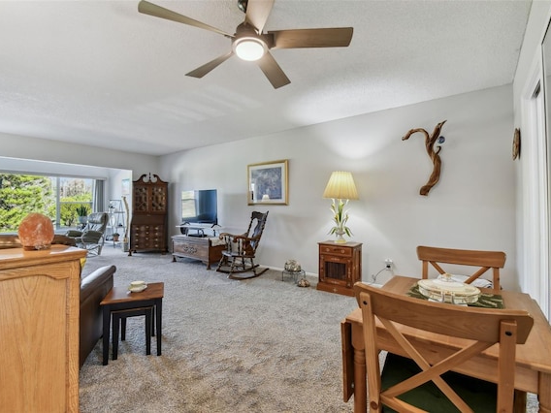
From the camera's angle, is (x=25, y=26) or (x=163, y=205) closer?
(x=25, y=26)

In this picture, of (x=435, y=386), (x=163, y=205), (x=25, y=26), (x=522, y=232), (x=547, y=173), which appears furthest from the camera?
(x=163, y=205)

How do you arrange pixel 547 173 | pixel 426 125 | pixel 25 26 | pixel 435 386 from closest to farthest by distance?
pixel 435 386 < pixel 547 173 < pixel 25 26 < pixel 426 125

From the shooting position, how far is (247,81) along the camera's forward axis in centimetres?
290

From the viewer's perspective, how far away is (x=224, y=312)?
288 cm

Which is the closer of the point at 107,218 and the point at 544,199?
the point at 544,199

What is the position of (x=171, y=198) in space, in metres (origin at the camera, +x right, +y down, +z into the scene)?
(-2.71, -0.22, 6.89)

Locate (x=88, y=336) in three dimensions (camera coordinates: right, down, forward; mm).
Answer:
(-1376, 961, 1958)

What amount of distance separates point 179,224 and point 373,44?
19.1 ft

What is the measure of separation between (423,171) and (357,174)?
2.83 feet

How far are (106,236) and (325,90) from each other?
8093mm

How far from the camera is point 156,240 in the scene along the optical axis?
21.0ft

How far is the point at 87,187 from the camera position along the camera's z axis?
27.3 ft

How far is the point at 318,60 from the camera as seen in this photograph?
8.09ft

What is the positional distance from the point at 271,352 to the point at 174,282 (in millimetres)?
2424

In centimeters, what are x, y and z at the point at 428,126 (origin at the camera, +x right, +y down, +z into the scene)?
(195, -103, 338)

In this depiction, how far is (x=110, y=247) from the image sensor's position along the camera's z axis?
7.64 meters

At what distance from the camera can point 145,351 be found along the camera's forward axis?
2.10 m

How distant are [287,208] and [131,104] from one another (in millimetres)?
2799

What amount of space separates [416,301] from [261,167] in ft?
14.5

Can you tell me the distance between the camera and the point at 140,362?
6.40ft

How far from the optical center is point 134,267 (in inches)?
198

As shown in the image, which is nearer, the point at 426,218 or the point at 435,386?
the point at 435,386
